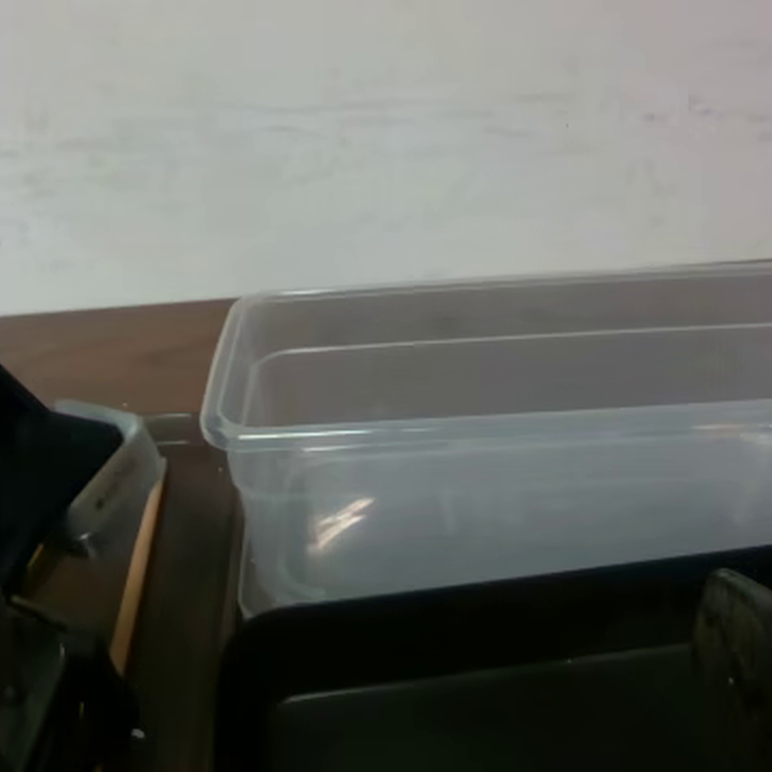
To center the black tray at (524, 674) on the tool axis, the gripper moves 72 mm to the right and 144 mm down.
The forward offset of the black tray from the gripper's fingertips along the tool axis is 128 mm.
